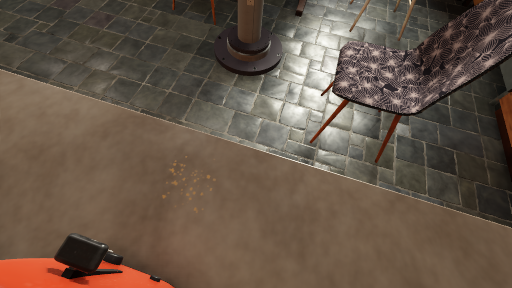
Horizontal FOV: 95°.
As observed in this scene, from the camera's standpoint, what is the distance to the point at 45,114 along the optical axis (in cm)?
42.6

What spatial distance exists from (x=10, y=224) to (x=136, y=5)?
2293mm

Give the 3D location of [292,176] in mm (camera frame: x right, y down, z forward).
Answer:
(62, 55, 400)

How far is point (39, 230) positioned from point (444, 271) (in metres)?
0.588

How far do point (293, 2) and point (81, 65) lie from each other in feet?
6.165

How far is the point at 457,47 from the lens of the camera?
1.025 metres

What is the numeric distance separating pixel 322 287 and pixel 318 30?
216.2 cm

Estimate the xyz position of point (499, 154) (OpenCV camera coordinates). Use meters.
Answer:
(1.616, 0.070, 1.559)

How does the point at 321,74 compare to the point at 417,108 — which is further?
the point at 321,74

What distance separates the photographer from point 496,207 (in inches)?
54.22

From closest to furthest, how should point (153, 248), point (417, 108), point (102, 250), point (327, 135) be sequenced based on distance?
point (102, 250) < point (153, 248) < point (417, 108) < point (327, 135)

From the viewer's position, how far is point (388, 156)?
4.906 feet

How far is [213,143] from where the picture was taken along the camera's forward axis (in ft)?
1.379

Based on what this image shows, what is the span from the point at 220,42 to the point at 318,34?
859 mm

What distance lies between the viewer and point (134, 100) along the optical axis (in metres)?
1.574

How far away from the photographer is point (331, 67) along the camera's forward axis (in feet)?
6.072

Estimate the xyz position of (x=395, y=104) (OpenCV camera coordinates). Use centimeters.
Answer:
(64.5, -18.3, 108.6)

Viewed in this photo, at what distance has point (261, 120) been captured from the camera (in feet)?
5.137

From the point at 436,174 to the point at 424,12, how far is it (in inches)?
70.50

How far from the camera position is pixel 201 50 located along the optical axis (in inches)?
72.70

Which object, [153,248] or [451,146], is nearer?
[153,248]

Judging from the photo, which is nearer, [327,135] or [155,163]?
[155,163]

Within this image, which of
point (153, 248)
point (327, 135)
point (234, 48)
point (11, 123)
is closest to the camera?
point (153, 248)
